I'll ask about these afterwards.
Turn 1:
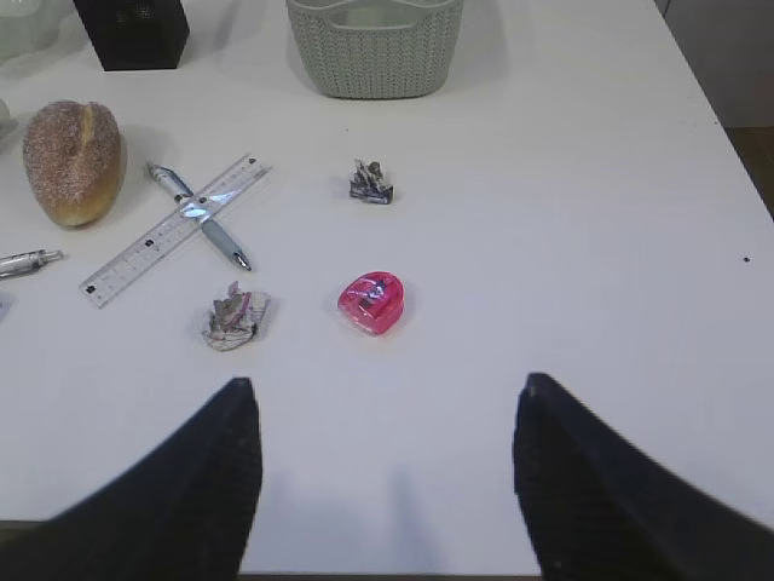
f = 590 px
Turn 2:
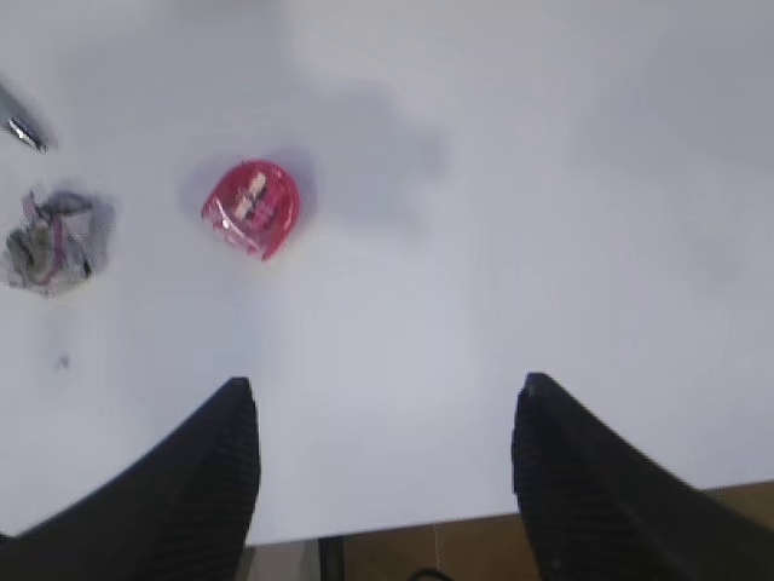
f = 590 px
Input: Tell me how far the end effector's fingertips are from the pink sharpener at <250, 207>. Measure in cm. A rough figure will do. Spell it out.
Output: Sixteen centimetres.
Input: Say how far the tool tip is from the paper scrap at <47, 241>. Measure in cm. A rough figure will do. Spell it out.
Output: Twenty centimetres.
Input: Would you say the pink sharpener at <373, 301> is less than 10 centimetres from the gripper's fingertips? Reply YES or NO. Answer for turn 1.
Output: NO.
